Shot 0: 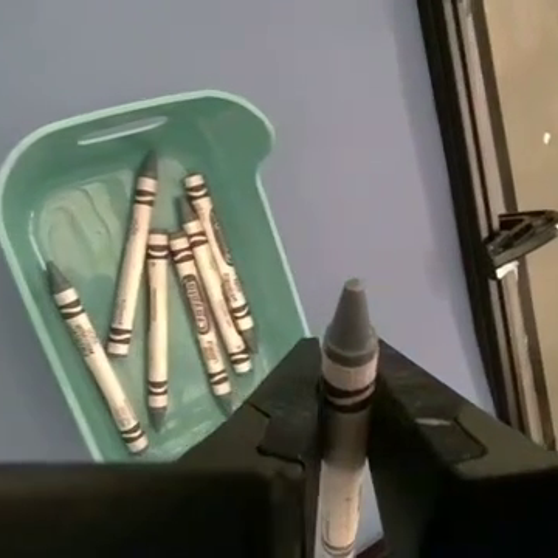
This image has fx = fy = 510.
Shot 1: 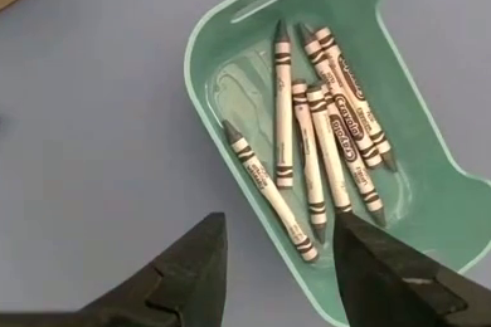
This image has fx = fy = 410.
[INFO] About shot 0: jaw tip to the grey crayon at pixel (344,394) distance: 0.025 meters
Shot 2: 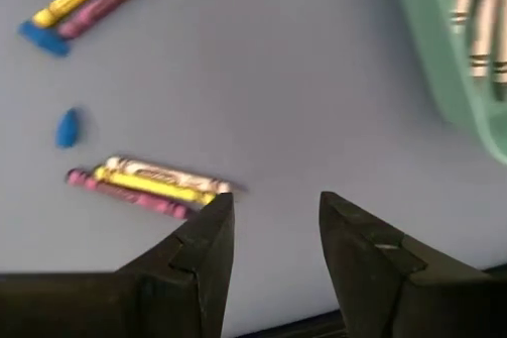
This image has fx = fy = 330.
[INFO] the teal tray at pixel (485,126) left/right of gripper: Right
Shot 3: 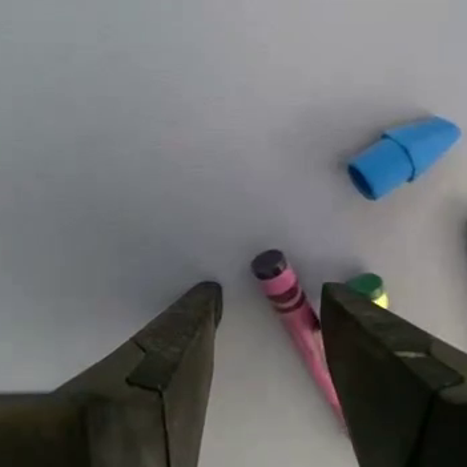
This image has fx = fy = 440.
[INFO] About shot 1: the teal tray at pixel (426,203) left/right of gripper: Right
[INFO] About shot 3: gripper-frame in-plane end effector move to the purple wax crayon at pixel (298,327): Right by 0.008 meters, then down by 0.003 meters
